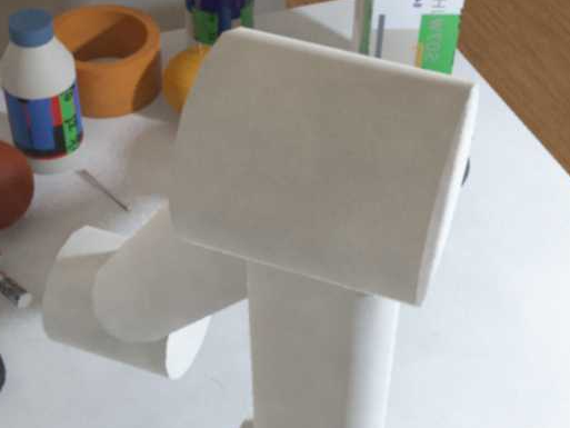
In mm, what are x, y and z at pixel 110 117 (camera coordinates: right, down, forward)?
(-141, -78, 838)

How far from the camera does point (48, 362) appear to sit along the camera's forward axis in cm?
65.8

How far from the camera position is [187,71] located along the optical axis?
80.1 cm

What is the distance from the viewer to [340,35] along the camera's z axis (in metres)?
0.936

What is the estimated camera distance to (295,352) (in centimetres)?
32.5

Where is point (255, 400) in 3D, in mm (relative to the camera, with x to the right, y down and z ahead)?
(-11, 66, 371)

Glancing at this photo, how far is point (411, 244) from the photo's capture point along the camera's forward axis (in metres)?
0.261

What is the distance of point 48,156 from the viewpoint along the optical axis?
774 mm

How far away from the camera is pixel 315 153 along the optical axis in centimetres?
26.3

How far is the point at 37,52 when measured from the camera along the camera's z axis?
0.724 metres

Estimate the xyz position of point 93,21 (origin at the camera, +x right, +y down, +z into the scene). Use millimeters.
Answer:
(-161, -162, 872)

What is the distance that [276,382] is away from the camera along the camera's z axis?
34.4 centimetres
